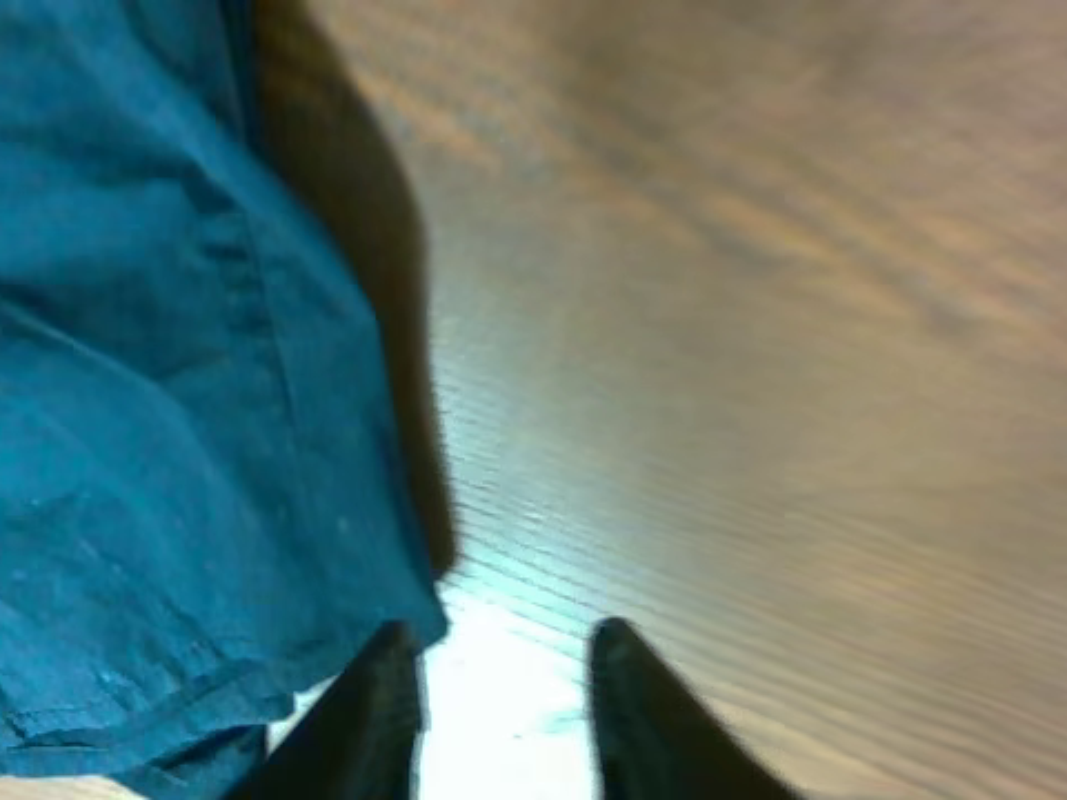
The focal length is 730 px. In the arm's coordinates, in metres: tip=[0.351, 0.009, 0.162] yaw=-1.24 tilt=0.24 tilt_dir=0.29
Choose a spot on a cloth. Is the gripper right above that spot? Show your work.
Cloth: at (107, 552)
Going straight down, the gripper lands at: (498, 389)
Error right in the picture ≈ -0.144 m
Error up in the picture ≈ -0.059 m
Picture right, in the arm's axes = (cos(yaw), sin(yaw)) = (cos(-1.24), sin(-1.24)) = (0.325, -0.946)
Picture up, in the arm's axes = (-sin(yaw), cos(yaw)) = (0.946, 0.325)
Move = error right × picture right + error up × picture up = -0.144 × (0.325, -0.946) + (-0.059) × (0.946, 0.325) = (-0.103, 0.117) m
Target = tip + move = (0.351, 0.009) + (-0.103, 0.117) = (0.248, 0.126) m
Distance to move = √((-0.103)² + 0.117²) = 0.156 m
Lined up (within 0.02 m)? 0.156 ≥ 0.02, so no
